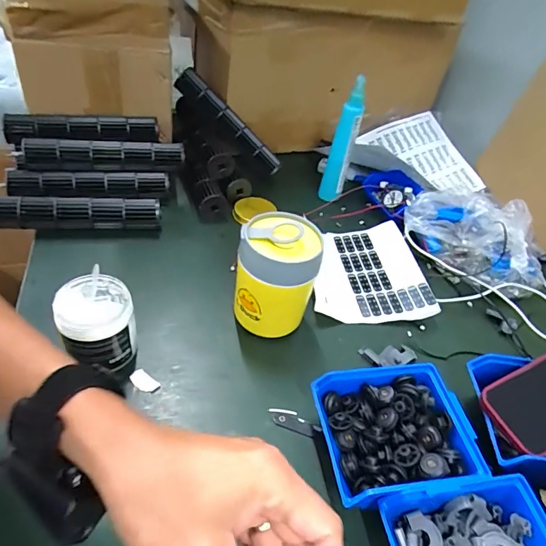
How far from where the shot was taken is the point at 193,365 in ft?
1.551

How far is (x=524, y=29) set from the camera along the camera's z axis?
823mm

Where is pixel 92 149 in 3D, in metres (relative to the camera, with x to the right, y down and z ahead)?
(-0.276, -0.190, 0.641)

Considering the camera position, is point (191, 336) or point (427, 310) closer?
point (191, 336)

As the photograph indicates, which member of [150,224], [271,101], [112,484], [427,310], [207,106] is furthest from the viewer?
[271,101]

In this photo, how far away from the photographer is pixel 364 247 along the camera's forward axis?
2.213 feet

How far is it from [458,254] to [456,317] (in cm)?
12.1

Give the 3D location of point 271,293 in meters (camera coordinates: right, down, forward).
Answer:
(-0.002, 0.023, 0.455)

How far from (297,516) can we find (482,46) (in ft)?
3.193

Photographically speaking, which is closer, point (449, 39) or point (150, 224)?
point (150, 224)

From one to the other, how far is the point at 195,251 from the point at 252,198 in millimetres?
154

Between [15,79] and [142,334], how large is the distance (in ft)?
3.101

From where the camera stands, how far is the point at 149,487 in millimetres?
211

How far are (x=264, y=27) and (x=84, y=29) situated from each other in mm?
271

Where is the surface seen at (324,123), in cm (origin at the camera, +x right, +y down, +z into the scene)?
(11.0, -31.9, 89.1)

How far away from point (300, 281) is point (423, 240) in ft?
1.056

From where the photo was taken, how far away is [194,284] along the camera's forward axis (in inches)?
22.96

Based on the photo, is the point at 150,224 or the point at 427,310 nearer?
the point at 427,310

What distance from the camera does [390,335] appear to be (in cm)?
54.7

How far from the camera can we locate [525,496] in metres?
0.358

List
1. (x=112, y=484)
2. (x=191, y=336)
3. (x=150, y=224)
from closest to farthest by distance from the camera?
(x=112, y=484) → (x=191, y=336) → (x=150, y=224)

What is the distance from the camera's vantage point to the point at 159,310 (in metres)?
0.547

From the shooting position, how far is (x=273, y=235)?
1.500 ft
